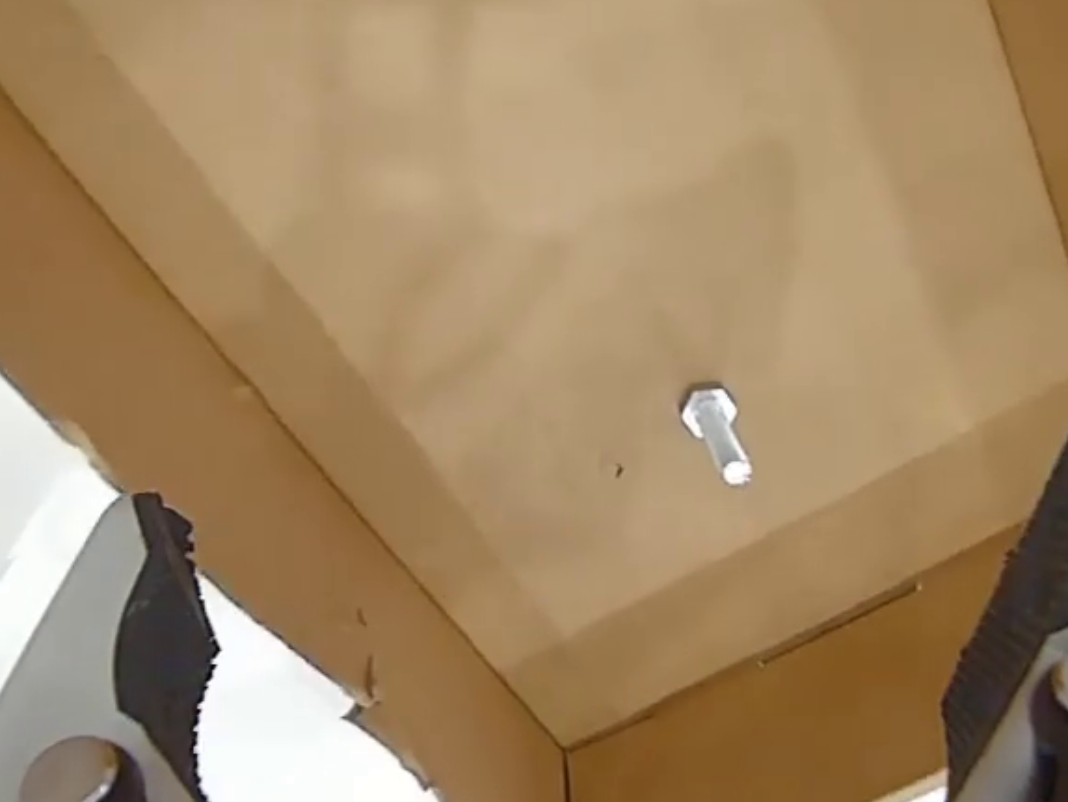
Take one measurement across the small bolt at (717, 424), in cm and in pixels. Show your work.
Real size ≈ 2.9 cm
Endpoints: (692, 388), (753, 475)
Size in the image = √((753 - 692)² + (475 - 388)²) = 106 px
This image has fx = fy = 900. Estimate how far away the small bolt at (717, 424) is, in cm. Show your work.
Distance from the camera = focal length × real size / size in the image = 900 × 2.9 / 106 = 24.6 cm
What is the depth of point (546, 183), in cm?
21.6
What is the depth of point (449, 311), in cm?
22.8
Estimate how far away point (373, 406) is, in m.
0.24
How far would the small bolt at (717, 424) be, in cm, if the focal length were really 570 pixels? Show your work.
Distance from the camera = focal length × real size / size in the image = 570 × 2.9 / 106 = 15.6 cm
